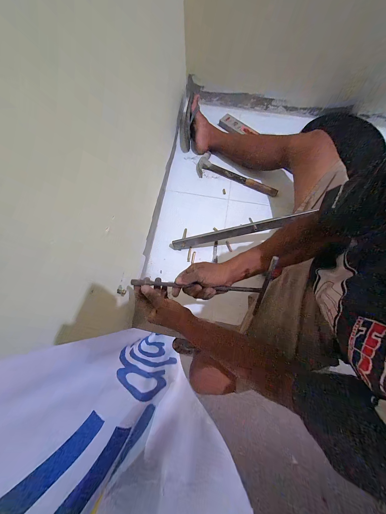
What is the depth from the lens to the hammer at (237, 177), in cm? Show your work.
Edge pixels: (200, 157), (273, 197)
Actual size across the view: about 33.8 cm
Apparent size = sqrt((273 - 200)^2 + (197 - 157)^2) = 83 px
Focal length: about 170 px
Depth = focal length * actual size / apparent size = 170 * 33.8 / 83 = 69.2 cm
